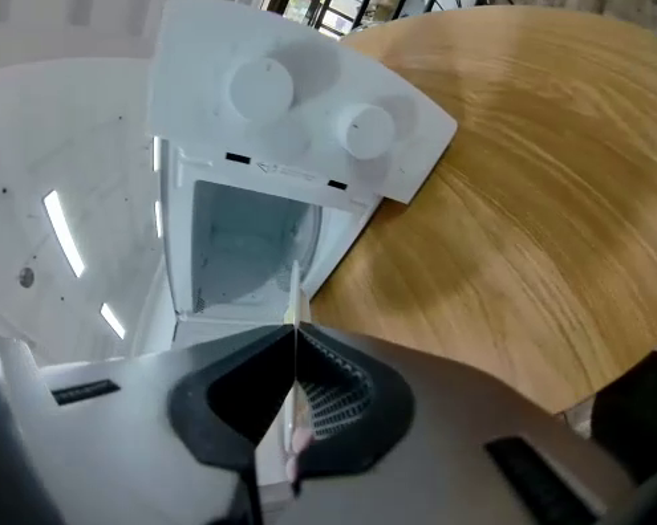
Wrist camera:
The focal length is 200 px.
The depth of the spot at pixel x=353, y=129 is 11 cm.
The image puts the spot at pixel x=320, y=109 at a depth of 11 cm.
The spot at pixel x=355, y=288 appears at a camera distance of 29 cm.
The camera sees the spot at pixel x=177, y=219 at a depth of 17 cm.
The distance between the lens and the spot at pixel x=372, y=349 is 9 cm.
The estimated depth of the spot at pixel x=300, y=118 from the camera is 11 cm.
